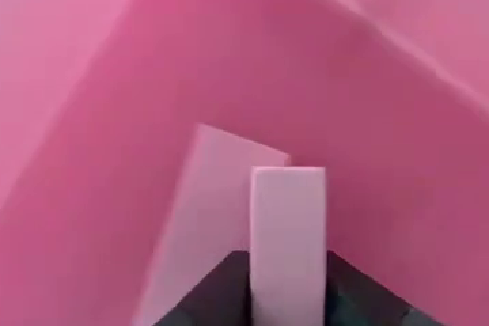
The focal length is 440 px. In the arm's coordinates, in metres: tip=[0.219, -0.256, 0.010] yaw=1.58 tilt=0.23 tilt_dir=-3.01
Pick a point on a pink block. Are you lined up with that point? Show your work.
Pink block: at (288, 261)
Spot straight below the gripper: (284, 273)
Error right in the image ~ -0.001 m
Error up in the image ~ 0.010 m
Image right, in the arm's axes = (cos(yaw), sin(yaw)) = (cos(1.58), sin(1.58)) = (-0.009, 1.000)
Image up, in the arm's axes = (-sin(yaw), cos(yaw)) = (-1.000, -0.009)
Move = error right * image right + error up * image up = -0.001 * (-0.009, 1.000) + 0.010 * (-1.000, -0.009) = (-0.010, -0.001) m
Goal = tip + move = (0.219, -0.256) + (-0.010, -0.001) = (0.209, -0.257) m
Length of the move = sqrt((-0.010)**2 + (-0.001)**2) = 0.010 m
Lined up (within 0.02 m)? 0.010 < 0.02, so yes
